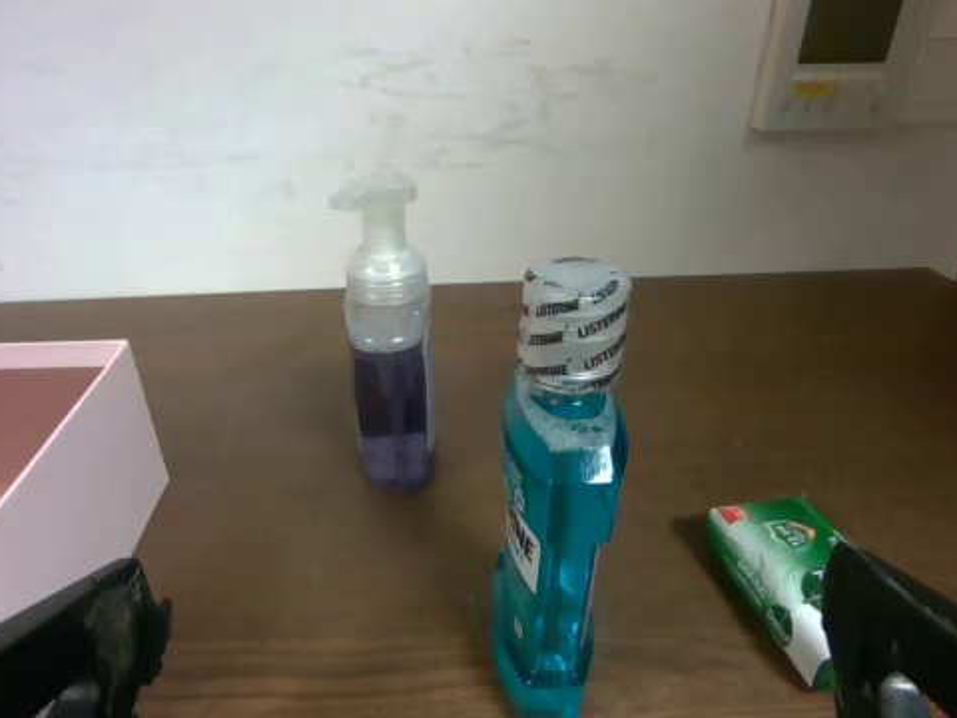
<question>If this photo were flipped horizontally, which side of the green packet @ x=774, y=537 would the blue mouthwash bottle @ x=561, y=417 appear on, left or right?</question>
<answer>Right.</answer>
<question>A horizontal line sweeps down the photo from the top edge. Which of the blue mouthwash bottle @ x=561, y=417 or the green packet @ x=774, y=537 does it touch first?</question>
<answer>The blue mouthwash bottle.</answer>
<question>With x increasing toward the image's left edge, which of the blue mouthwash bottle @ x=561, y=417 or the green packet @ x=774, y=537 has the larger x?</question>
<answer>The blue mouthwash bottle.</answer>
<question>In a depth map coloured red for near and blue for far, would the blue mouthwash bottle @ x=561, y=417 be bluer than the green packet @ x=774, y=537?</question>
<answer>No.</answer>
